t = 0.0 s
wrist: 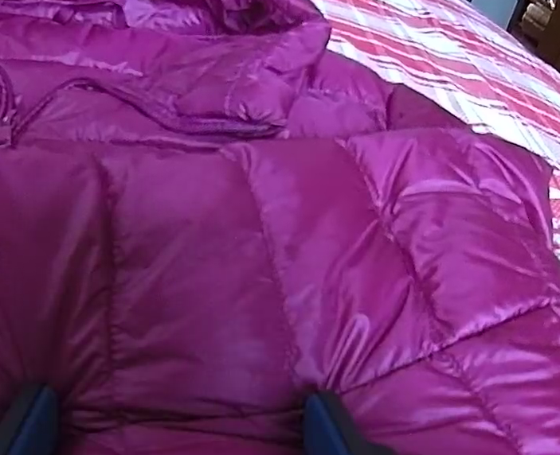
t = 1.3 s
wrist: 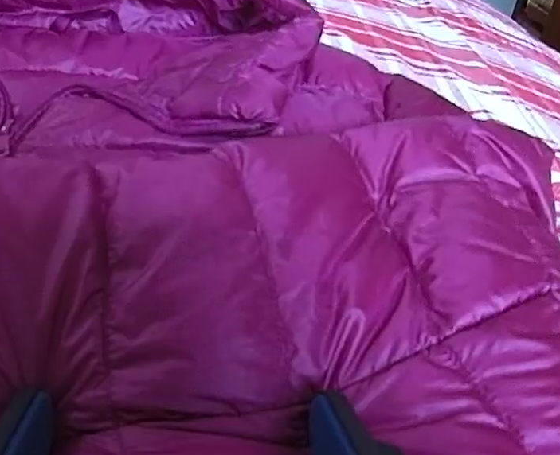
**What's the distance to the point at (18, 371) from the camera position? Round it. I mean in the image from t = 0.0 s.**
0.10 m.

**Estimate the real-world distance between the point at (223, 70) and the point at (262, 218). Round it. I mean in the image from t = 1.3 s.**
0.08 m.

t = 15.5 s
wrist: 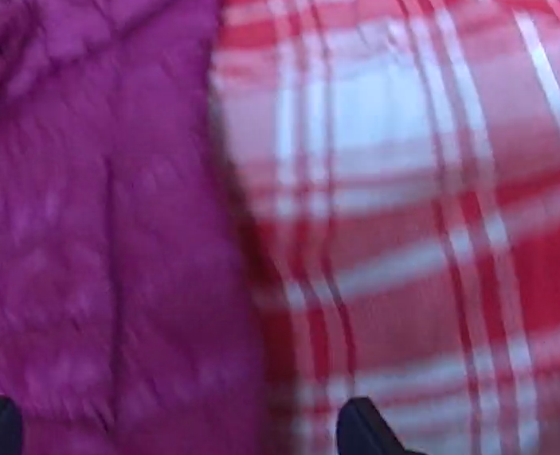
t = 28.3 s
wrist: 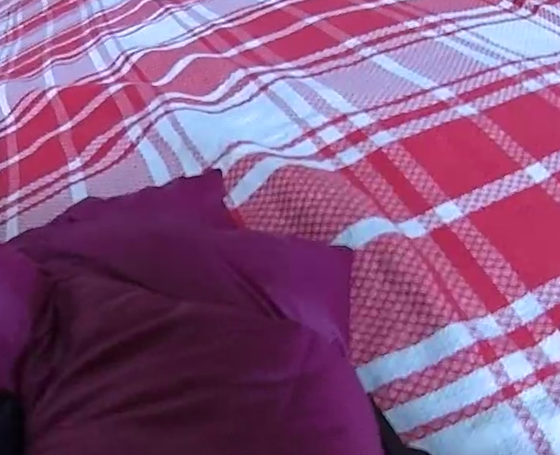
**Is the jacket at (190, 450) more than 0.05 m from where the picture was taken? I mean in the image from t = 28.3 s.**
Yes.

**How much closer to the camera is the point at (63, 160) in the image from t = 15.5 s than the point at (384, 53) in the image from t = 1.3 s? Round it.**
0.17 m.

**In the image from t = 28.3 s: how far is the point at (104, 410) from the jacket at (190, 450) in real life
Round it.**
0.02 m.

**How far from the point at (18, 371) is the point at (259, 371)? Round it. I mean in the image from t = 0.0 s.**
0.06 m.

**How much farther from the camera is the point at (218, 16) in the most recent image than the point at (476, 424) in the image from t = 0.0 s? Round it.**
0.21 m.

